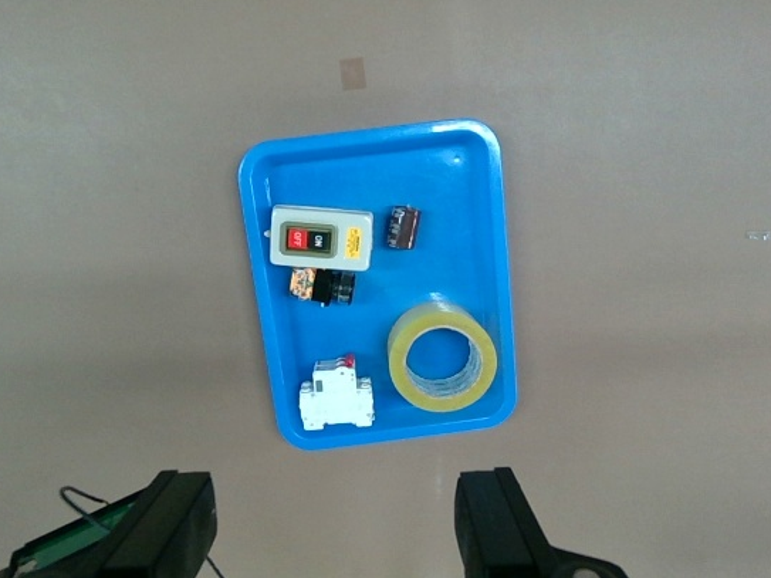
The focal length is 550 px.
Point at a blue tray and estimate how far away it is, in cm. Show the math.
Location: (440, 168)
Edges: (364, 130), (403, 437)
Size in the image = sqrt((403 - 364)**2 + (437 - 130)**2) = 309 px
Real size ~ 33.0 cm
Depth = focal length * real size / size in the image = 550 * 33.0 / 309 = 58.7 cm
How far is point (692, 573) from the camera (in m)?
0.696
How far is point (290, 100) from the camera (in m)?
0.562
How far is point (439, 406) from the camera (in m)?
0.587
